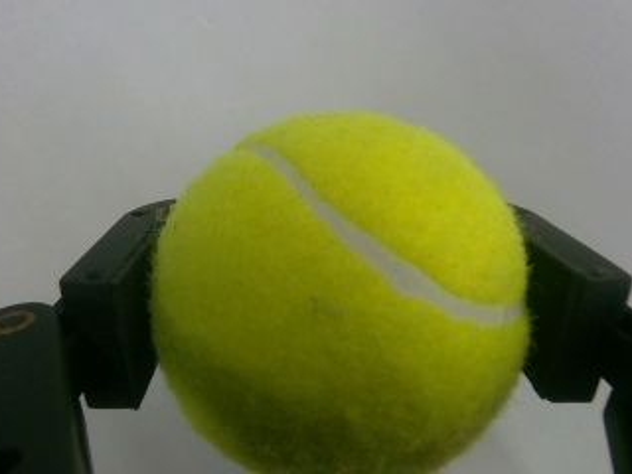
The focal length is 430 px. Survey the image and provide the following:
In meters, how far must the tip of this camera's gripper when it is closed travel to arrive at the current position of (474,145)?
0.079

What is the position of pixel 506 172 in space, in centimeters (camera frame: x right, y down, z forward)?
(6.7, -2.3, 15.5)

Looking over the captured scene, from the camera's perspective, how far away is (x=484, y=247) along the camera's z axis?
0.069m

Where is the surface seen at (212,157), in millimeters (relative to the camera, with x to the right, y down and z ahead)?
(-38, -29, 153)

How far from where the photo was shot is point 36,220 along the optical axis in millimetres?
151

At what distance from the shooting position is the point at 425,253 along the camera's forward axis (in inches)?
2.48

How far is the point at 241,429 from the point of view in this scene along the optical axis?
65mm

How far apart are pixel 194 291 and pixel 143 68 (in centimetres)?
12.1

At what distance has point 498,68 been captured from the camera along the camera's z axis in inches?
6.17

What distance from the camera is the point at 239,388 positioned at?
64 millimetres

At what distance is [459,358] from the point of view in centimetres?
6.3

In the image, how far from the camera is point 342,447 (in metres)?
0.062

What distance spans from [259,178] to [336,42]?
0.356ft

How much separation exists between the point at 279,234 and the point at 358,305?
1.6 cm

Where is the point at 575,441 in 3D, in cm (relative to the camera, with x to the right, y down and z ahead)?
(8.9, 7.0, 15.1)

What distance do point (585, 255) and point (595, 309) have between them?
0.41 inches

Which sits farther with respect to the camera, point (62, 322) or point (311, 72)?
point (311, 72)

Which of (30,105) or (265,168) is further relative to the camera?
(30,105)

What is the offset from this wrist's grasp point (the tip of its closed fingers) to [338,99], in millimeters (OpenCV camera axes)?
(5, -56, 42)

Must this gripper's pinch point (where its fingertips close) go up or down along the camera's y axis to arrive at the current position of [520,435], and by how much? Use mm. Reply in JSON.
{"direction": "down", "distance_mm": 62}

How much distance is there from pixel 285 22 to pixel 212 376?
0.442 ft

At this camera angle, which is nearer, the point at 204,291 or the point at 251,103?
the point at 204,291

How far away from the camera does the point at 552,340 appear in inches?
3.11

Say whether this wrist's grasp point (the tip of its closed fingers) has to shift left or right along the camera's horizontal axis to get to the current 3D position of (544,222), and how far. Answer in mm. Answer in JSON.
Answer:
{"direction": "right", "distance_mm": 46}
